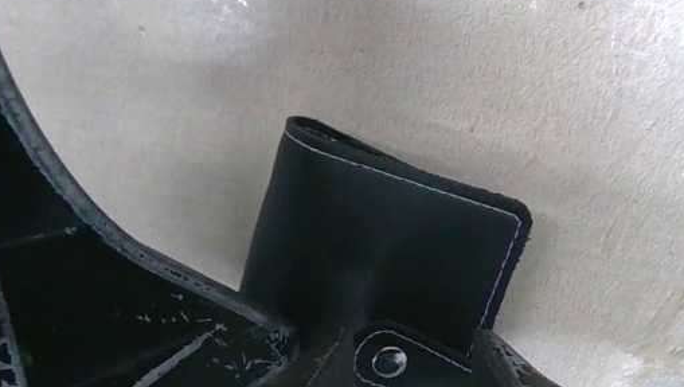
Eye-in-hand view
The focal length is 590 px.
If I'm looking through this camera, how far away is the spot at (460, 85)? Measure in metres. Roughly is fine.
0.16 m

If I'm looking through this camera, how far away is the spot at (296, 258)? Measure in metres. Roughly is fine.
0.16 m

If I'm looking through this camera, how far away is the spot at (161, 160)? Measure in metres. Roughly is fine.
0.20 m

